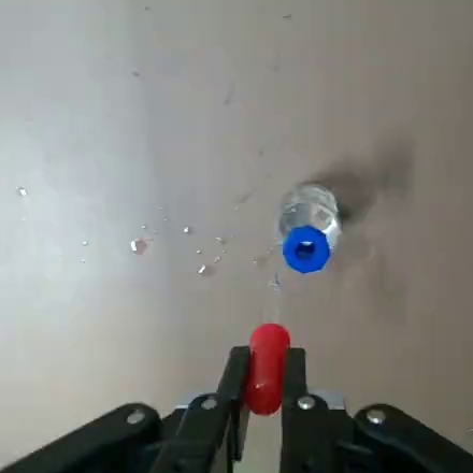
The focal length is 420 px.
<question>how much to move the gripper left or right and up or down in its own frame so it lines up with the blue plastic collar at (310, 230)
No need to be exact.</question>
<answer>2 centimeters to the right, then 3 centimeters up</answer>
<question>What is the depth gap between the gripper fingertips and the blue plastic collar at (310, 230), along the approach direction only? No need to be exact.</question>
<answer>about 16 centimeters</answer>
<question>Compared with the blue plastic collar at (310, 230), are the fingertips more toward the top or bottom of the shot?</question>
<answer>bottom</answer>
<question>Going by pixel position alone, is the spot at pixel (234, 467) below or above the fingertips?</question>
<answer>below</answer>
